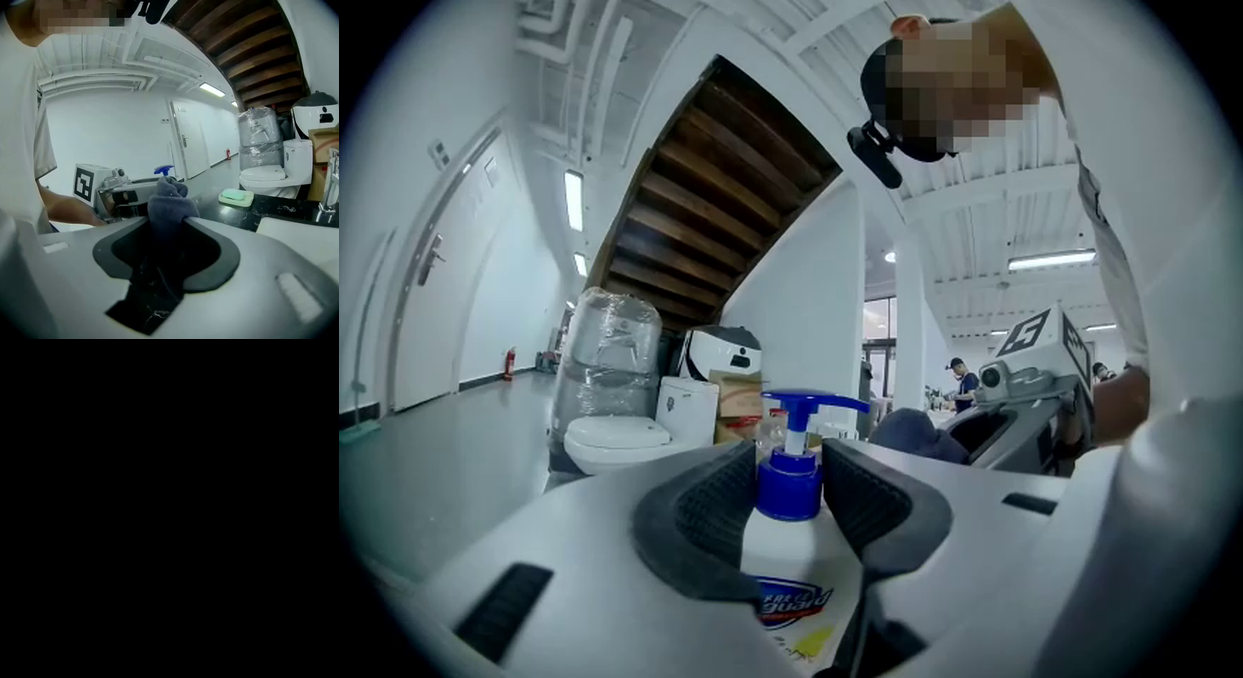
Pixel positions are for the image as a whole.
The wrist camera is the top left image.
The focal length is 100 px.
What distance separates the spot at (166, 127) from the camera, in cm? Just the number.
212.4
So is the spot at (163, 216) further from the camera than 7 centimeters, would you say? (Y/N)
Y
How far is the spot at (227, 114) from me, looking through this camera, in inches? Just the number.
144.1
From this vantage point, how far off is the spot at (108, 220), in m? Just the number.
0.159
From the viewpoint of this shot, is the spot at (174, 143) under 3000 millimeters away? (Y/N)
Y
